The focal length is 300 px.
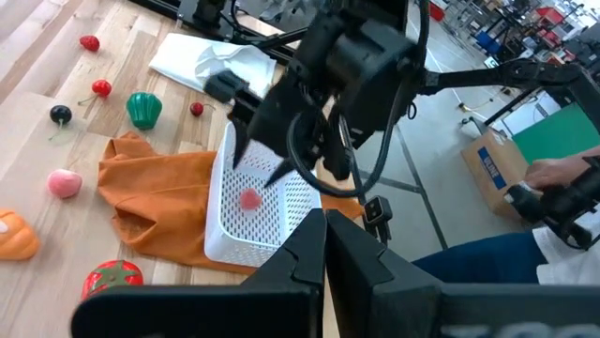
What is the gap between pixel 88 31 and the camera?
0.53 m

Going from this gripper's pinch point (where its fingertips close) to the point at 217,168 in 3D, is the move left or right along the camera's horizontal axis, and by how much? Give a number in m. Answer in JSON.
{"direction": "left", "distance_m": 0.123}

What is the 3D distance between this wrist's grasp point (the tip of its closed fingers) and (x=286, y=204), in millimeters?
410

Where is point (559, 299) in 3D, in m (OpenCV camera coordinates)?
(0.030, 0.015, 0.035)

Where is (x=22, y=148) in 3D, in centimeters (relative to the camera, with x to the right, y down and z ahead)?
(-34.4, -2.8, 37.1)

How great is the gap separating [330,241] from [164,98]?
20.99 inches

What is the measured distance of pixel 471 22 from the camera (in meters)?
5.19

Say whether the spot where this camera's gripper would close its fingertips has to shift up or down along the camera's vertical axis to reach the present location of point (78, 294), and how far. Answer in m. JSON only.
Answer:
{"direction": "down", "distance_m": 0.110}

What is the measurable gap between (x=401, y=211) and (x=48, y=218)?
7.038ft

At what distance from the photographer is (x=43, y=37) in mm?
479

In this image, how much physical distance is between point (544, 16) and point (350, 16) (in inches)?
226.11

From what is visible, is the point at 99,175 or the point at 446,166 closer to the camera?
the point at 99,175

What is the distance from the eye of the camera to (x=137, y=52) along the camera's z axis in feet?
1.85

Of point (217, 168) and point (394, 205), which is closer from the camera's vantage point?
point (217, 168)

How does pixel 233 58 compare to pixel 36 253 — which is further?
pixel 233 58

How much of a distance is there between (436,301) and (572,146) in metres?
3.74

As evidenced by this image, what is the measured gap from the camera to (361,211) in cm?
56.1

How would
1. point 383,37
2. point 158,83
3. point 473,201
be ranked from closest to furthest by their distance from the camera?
point 383,37 → point 158,83 → point 473,201

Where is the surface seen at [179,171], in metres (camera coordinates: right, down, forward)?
(-0.180, -0.001, 0.446)

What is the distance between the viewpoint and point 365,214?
60.4 cm

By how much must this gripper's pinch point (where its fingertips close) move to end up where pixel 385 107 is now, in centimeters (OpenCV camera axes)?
(6.3, -7.5, 15.6)

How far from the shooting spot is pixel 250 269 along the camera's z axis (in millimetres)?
422

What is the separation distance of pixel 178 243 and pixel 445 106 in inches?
170.59

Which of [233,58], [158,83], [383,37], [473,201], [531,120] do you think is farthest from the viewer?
[531,120]

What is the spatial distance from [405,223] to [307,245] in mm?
2238

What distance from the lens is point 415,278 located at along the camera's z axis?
0.197 feet

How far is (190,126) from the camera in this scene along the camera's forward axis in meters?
0.53
